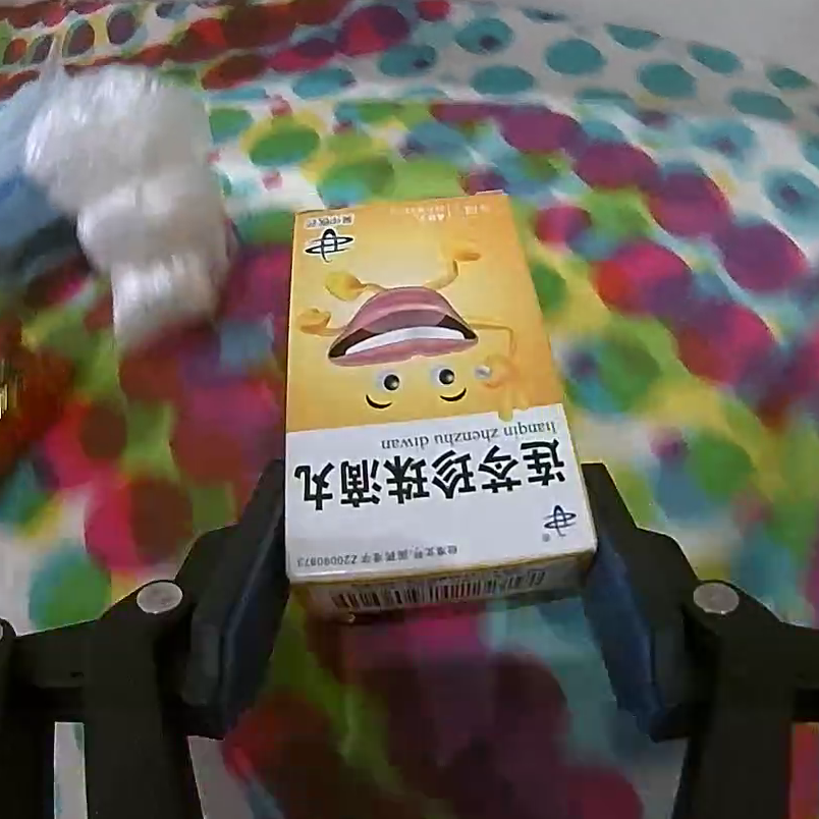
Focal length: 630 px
How wide is the yellow box at pixel (434, 482) from the gripper's point of view?
Answer: Approx. 4.8 cm
the depth at the yellow box at pixel (434, 482)?
Answer: Approx. 9.6 cm
